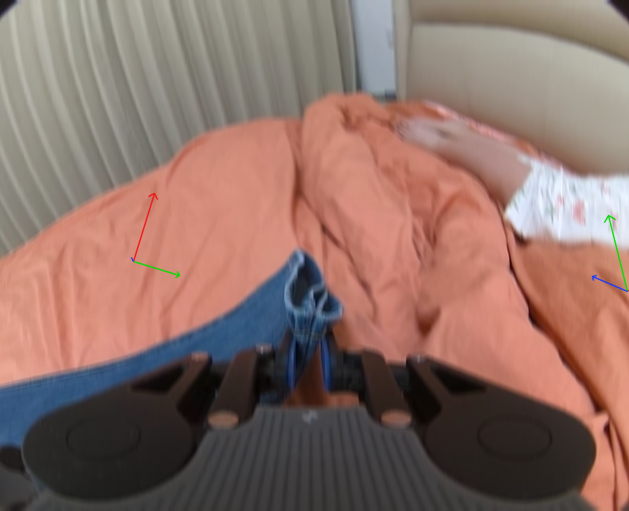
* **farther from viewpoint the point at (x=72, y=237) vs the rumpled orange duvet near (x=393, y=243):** the point at (x=72, y=237)
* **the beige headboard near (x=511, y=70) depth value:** 553 millimeters
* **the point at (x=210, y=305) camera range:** 358 millimeters
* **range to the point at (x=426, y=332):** 271 millimeters
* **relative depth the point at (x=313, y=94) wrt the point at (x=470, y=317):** 1135 millimeters
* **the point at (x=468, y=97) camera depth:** 768 millimeters
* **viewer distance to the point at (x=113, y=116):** 921 millimeters
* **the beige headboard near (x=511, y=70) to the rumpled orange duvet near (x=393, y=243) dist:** 764 millimeters
